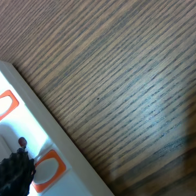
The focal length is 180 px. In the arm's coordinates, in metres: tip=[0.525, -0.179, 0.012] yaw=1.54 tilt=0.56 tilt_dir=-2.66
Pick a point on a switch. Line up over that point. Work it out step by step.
Switch: pixel (45, 165)
Spot straight below the gripper: (131, 152)
Gap right in the picture ≈ -0.048 m
Gap up in the picture ≈ -0.006 m
Picture right, in the arm's axes = (cos(yaw), sin(yaw)) = (cos(1.54), sin(1.54)) = (0.031, 1.000)
Picture up, in the arm's axes = (-sin(yaw), cos(yaw)) = (-1.000, 0.031)
Move = gap right × picture right + gap up × picture up = -0.048 × (0.031, 1.000) + (-0.006) × (-1.000, 0.031) = (0.005, -0.048) m
New position = tip + move = (0.525, -0.179) + (0.005, -0.048) = (0.530, -0.227) m
Length of the move = √(0.005² + (-0.048)²) = 0.048 m
Lined up before moving (within 0.02 m)? 0.048 ≥ 0.02, so no
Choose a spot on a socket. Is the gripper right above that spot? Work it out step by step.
Socket: pixel (5, 125)
Spot straight below the gripper: (131, 152)
Gap right in the picture ≈ -0.081 m
Gap up in the picture ≈ 0.017 m
Picture right, in the arm's axes = (cos(yaw), sin(yaw)) = (cos(1.54), sin(1.54)) = (0.031, 1.000)
Picture up, in the arm's axes = (-sin(yaw), cos(yaw)) = (-1.000, 0.031)
Move = gap right × picture right + gap up × picture up = -0.081 × (0.031, 1.000) + 0.017 × (-1.000, 0.031) = (-0.020, -0.080) m
New position = tip + move = (0.525, -0.179) + (-0.020, -0.080) = (0.505, -0.259) m
Length of the move = √((-0.020)² + (-0.080)²) = 0.082 m
Lined up (within 0.02 m)? 0.082 ≥ 0.02, so no
